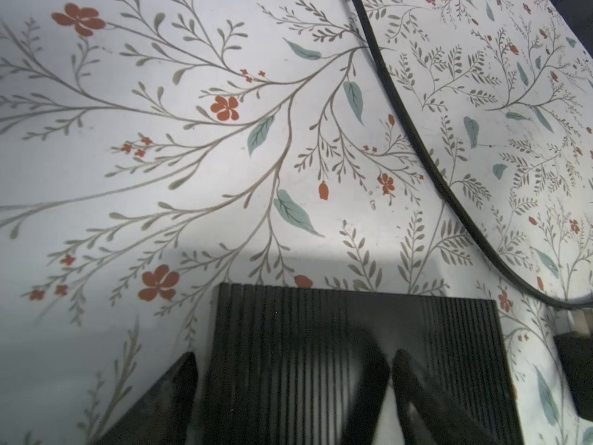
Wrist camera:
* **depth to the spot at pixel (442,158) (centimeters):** 19
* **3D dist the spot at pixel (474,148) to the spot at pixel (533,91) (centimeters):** 16
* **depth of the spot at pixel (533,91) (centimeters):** 28
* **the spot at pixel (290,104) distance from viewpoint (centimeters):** 15
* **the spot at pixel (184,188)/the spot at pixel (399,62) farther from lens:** spot at pixel (399,62)
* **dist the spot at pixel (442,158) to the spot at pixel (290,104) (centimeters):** 12
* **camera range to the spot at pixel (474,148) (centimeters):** 21
